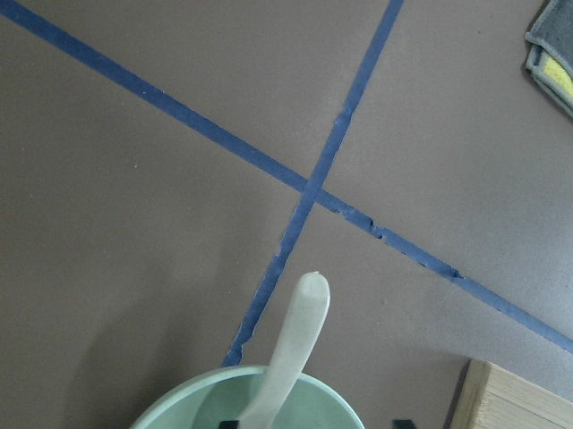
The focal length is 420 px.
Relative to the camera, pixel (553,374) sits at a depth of 33 centimeters.
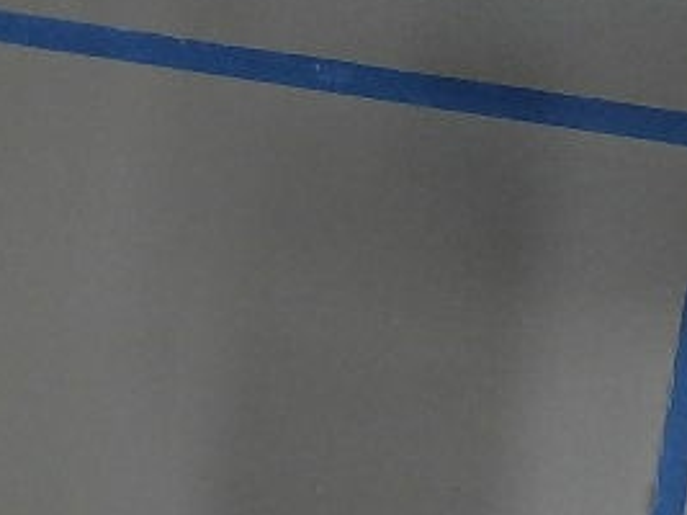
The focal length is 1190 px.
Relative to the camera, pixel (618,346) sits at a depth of 35 centimeters.
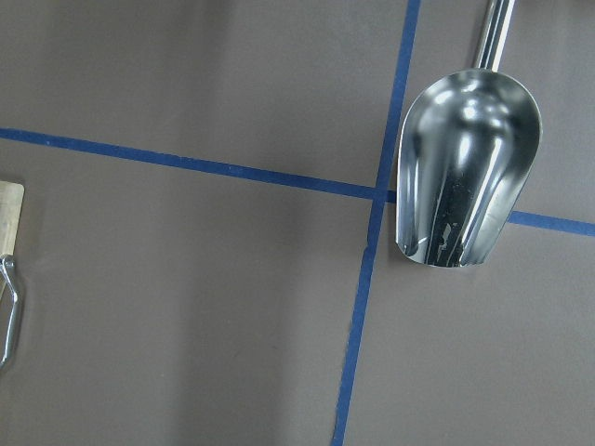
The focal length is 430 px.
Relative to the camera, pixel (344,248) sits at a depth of 35 centimeters.
